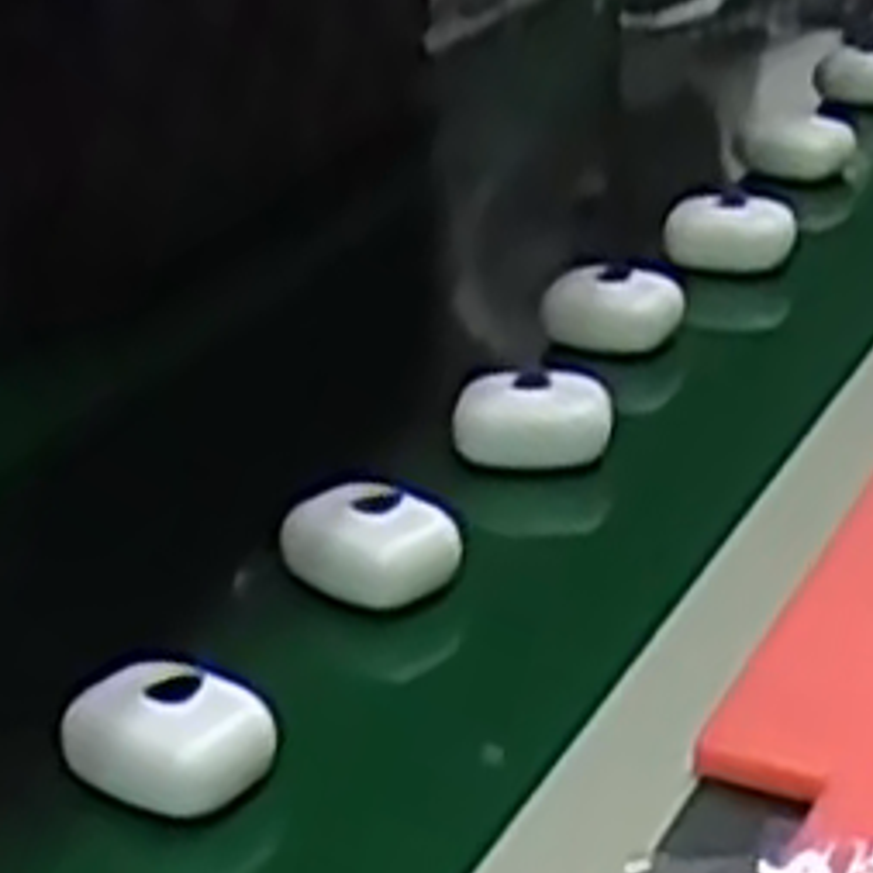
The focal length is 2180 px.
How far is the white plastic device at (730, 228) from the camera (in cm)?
94.7
